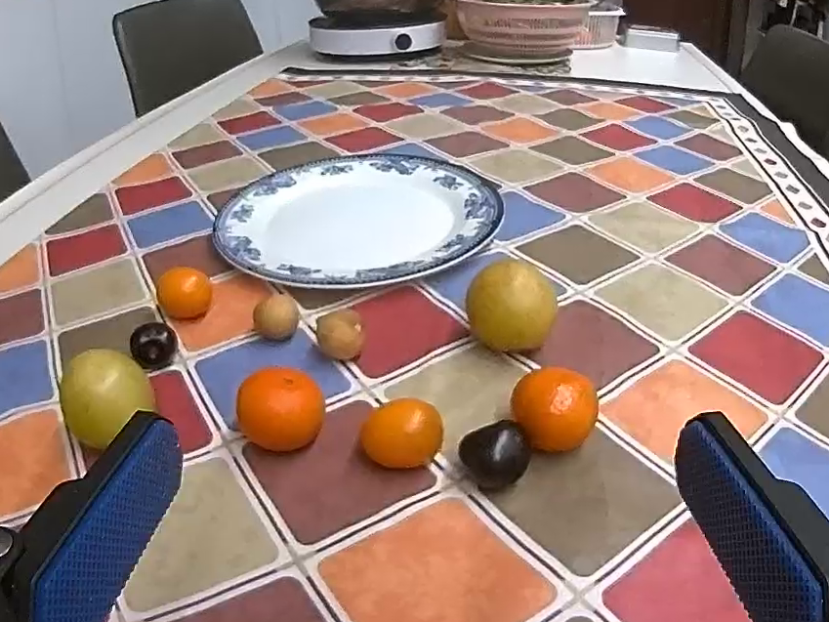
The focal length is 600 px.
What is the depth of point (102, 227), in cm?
46.8
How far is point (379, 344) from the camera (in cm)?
33.4
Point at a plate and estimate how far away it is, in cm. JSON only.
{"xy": [357, 219], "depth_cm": 46.5}
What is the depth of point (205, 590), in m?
0.19
